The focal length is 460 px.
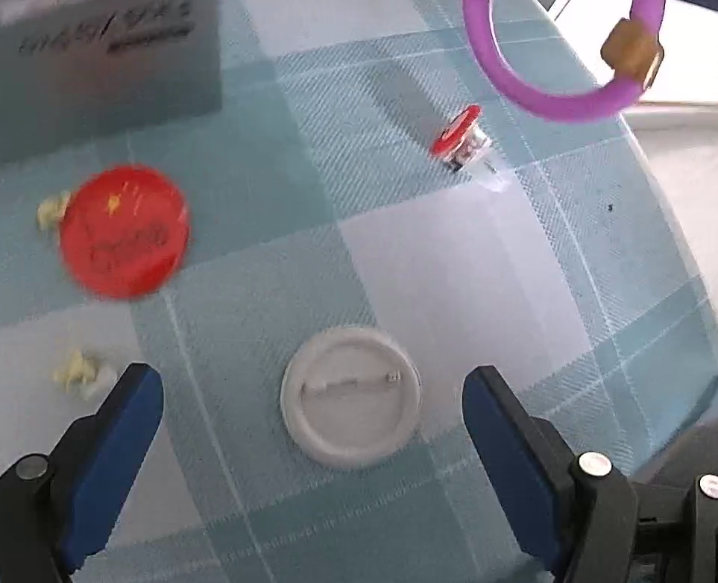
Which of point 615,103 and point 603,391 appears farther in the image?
point 603,391

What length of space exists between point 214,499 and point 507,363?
0.10m

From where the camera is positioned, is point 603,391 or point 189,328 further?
point 603,391

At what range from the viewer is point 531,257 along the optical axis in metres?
0.16

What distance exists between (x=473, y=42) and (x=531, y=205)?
8.4cm

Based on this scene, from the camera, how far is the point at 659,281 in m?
0.17

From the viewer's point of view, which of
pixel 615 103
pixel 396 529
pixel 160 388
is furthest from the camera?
pixel 396 529

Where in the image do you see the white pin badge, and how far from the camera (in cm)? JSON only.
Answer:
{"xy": [351, 396], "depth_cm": 13.4}

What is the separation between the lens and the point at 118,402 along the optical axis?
87 mm

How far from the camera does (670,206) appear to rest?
181 mm

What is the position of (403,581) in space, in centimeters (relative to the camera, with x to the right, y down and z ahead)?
(1.6, 9.1, 12.3)

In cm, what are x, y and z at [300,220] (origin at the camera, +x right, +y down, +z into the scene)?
(-1.8, -2.2, 14.3)

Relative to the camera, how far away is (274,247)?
0.14 metres

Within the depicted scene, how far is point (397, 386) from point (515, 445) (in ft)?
0.18

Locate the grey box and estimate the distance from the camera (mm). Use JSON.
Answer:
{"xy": [12, 62], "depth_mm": 83}

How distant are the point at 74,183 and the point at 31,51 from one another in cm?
5.2

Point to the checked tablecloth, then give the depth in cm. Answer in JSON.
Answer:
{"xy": [460, 285], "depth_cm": 15.0}

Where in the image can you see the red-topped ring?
(460, 136)

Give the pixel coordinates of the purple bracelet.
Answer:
(565, 5)

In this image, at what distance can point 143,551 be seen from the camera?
0.11 metres

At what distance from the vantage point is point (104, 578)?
0.10 meters

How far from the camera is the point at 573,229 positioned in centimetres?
16.5
